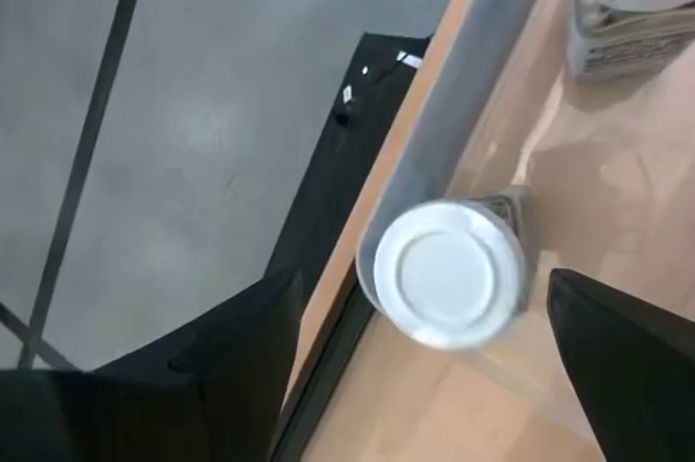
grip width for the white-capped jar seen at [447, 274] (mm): 46
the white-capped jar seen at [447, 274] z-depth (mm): 133
